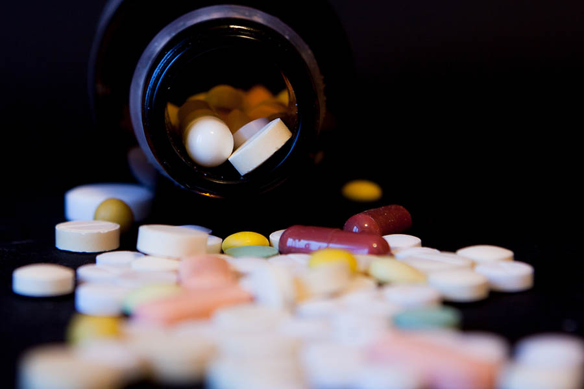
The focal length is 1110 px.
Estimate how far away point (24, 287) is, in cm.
17.1
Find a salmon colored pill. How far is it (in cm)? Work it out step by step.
Location: (191, 305)
Edges: (135, 316), (249, 294)
Apparent size = sqrt((249 - 135)^2 + (316 - 294)^2) = 116 px
Real size ≈ 1.7 cm
Depth = focal length * real size / apparent size = 1110 * 1.7 / 116 = 16.3 cm
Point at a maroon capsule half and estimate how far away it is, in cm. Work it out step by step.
Location: (329, 241)
Edges: (280, 237), (388, 245)
Apparent size = sqrt((388 - 280)^2 + (245 - 237)^2) = 108 px
Real size ≈ 1.8 cm
Depth = focal length * real size / apparent size = 1110 * 1.8 / 108 = 18.5 cm
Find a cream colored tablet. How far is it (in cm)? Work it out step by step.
Location: (170, 240)
Edges: (137, 238), (206, 244)
Apparent size = sqrt((206 - 137)^2 + (244 - 238)^2) = 69 px
Real size ≈ 1.1 cm
Depth = focal length * real size / apparent size = 1110 * 1.1 / 69 = 17.7 cm
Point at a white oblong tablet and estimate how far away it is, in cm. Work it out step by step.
Location: (103, 192)
Edges: (65, 202), (153, 197)
Apparent size = sqrt((153 - 65)^2 + (202 - 197)^2) = 88 px
Real size ≈ 1.7 cm
Depth = focal length * real size / apparent size = 1110 * 1.7 / 88 = 21.4 cm
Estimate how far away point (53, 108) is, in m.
0.275
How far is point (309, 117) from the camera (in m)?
0.197
